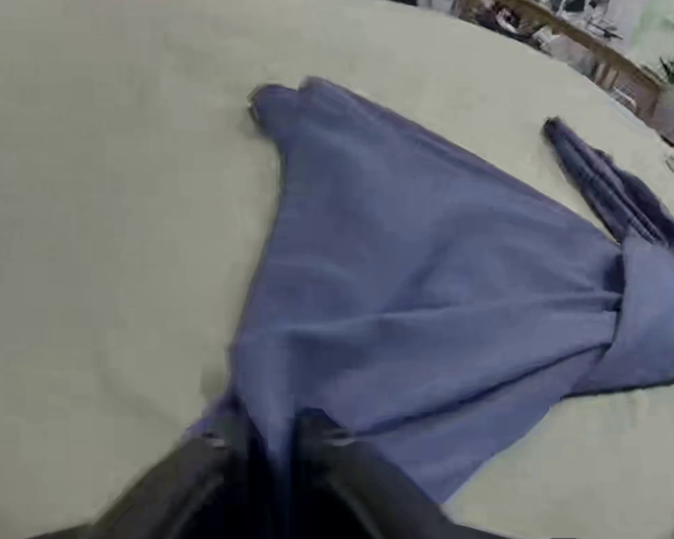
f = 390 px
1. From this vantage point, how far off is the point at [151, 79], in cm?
Roughly 22.6 centimetres.
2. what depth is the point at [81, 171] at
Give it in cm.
Roughly 15.5 centimetres.
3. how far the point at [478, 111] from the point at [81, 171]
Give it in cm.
Roughly 35.6 centimetres.
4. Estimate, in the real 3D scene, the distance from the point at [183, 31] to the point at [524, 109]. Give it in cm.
Roughly 40.5 centimetres.
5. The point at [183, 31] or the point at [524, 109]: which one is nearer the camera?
The point at [183, 31].
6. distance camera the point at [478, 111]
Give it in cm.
Roughly 36.1 centimetres.
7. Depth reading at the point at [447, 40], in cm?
Roughly 60.9 centimetres.
